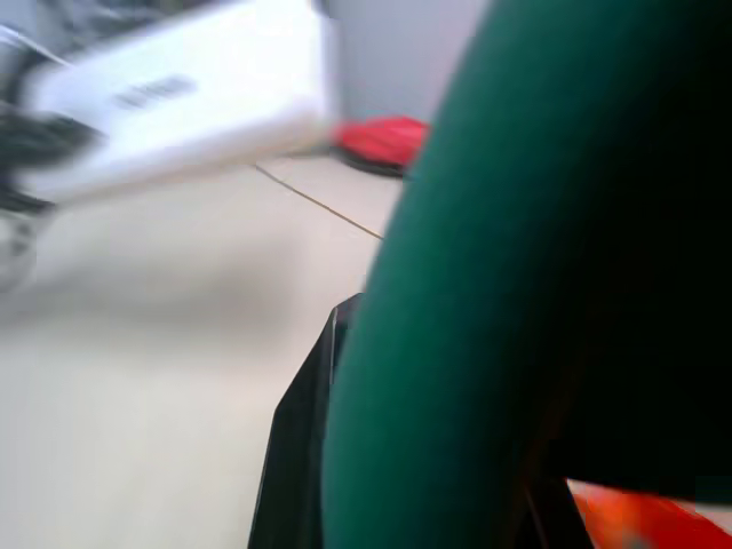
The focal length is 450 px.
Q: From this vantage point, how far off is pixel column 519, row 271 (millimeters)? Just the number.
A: 50
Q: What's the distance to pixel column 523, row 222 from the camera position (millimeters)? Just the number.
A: 49
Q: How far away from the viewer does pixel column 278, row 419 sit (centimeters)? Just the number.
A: 6.3
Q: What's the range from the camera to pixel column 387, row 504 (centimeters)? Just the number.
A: 5.0
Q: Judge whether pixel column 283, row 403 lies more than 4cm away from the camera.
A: yep
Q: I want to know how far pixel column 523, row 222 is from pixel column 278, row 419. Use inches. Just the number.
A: 1.6
